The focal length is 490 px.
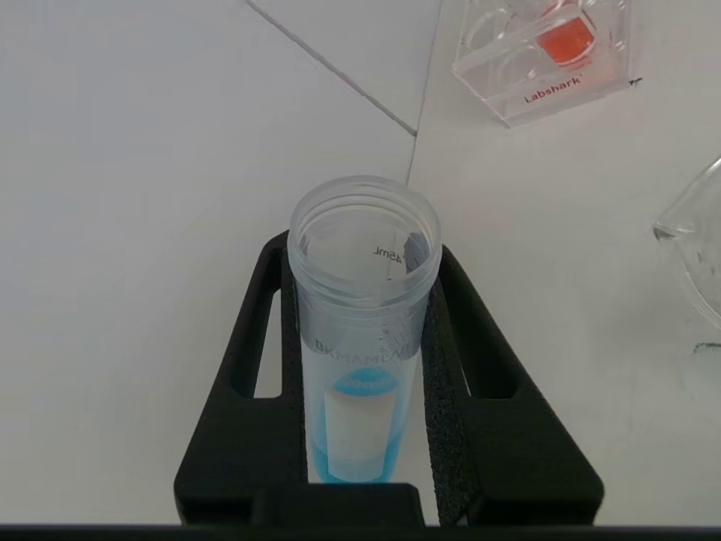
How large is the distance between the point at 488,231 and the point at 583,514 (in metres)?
0.32

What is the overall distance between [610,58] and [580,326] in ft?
0.55

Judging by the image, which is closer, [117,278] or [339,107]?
[117,278]

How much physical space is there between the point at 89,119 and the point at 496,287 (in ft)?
0.94

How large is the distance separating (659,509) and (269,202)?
0.28m

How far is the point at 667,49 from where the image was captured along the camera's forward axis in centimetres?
32.0

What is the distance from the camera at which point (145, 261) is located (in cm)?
28.4

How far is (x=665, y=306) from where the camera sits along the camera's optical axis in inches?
10.63

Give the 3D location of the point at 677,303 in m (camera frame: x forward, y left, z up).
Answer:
(0.268, -0.164, -0.017)

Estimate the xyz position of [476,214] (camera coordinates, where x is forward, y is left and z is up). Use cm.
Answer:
(38.3, -8.8, 4.3)

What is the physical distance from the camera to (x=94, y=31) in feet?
0.92

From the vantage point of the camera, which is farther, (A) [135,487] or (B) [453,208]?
(B) [453,208]

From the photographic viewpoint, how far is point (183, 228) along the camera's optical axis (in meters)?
0.30

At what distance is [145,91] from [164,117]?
2.0 cm

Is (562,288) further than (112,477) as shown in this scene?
Yes

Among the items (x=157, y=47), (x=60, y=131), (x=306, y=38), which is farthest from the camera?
(x=306, y=38)

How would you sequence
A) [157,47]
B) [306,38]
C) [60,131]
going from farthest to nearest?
[306,38], [157,47], [60,131]

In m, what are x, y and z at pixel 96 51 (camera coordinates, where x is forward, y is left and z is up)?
(0.279, 0.161, 0.134)

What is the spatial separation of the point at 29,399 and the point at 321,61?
1.067 ft

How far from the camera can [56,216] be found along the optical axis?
0.25 m

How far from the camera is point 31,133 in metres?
0.25

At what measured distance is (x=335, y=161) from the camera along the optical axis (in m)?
0.40

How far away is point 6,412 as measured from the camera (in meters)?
0.23
